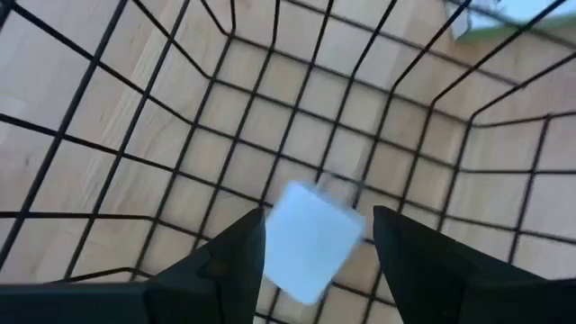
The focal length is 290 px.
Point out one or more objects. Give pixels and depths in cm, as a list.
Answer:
- small white block [310,242]: 13.5 cm

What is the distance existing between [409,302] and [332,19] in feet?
0.513

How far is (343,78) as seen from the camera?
0.170 m

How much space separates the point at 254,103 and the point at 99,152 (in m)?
0.090

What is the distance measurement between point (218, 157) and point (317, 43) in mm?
82

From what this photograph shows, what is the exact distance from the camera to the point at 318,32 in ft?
0.563

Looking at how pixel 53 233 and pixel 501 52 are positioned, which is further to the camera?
pixel 501 52

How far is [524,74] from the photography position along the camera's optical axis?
0.175 meters

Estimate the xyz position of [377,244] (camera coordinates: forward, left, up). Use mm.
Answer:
(101, -30, -28)

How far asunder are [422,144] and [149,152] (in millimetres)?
154

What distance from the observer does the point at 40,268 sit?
0.493ft

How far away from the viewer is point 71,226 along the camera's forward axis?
15.4cm

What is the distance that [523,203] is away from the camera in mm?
164

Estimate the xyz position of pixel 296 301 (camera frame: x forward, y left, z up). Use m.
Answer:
(0.156, -0.003, -0.073)

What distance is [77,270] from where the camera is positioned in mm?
151

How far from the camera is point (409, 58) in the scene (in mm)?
173
